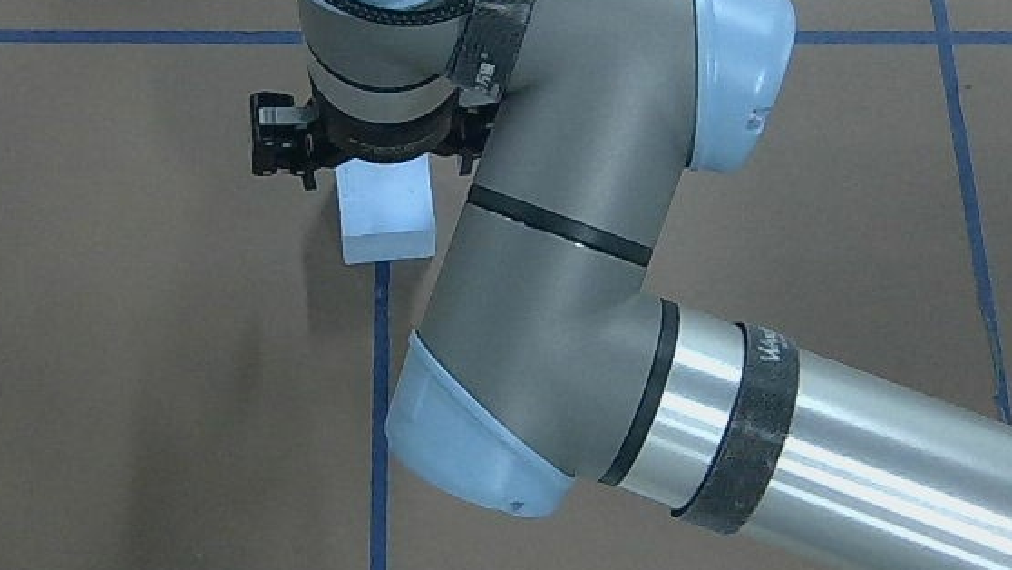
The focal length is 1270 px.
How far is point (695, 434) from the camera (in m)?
0.458
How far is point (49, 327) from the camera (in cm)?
82.3
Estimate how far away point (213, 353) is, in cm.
81.8
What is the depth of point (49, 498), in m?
0.788
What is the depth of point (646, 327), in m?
0.467
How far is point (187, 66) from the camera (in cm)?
89.3
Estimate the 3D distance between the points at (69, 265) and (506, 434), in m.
0.461
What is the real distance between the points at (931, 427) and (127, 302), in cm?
52.3
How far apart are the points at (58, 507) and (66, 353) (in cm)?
9.7
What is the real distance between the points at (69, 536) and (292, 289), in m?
0.205
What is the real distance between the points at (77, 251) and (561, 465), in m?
0.470
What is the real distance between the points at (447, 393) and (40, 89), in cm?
52.2
